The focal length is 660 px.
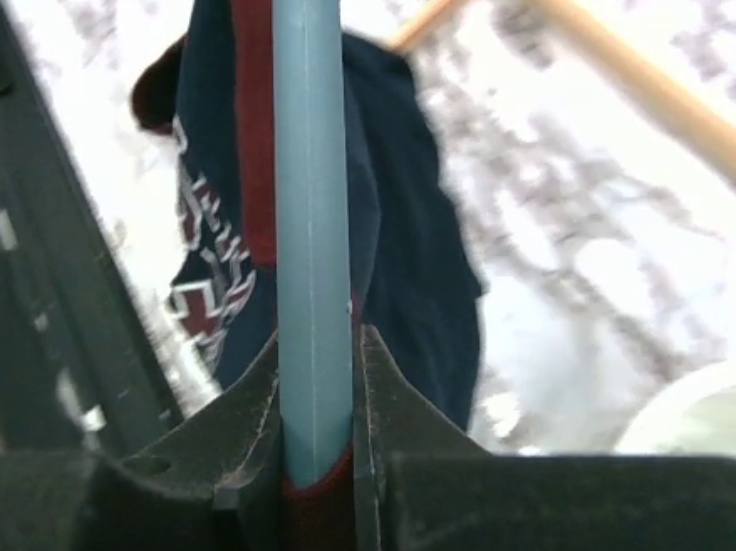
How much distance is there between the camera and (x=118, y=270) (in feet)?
1.705

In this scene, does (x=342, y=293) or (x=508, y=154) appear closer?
(x=342, y=293)

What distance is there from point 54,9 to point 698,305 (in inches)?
23.24

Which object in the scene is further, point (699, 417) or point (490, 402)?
point (490, 402)

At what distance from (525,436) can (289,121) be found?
414 millimetres

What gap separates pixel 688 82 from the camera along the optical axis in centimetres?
52.4

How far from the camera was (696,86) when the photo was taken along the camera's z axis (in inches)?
20.60

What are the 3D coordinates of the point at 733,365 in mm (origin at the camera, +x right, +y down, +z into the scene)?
(179, 44, 325)

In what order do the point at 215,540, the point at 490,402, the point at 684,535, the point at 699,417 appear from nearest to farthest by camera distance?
the point at 684,535
the point at 215,540
the point at 699,417
the point at 490,402

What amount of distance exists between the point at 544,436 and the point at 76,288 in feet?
1.231

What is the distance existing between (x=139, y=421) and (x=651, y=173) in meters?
0.436

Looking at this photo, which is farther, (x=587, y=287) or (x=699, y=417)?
(x=587, y=287)

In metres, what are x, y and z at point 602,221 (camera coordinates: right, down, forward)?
(0.180, -0.041, 0.506)

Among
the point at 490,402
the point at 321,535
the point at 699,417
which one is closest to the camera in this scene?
the point at 321,535

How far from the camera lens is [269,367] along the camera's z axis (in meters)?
0.114

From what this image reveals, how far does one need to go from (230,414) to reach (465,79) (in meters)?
0.487

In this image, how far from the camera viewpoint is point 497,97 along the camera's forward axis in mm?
530

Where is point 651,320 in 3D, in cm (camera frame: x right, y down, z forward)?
(20.9, 3.3, 48.9)

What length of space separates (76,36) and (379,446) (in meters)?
0.593

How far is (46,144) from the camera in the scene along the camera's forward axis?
0.543 metres

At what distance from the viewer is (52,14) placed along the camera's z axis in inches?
22.38

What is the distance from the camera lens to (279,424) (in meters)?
0.096

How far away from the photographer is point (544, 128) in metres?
0.523
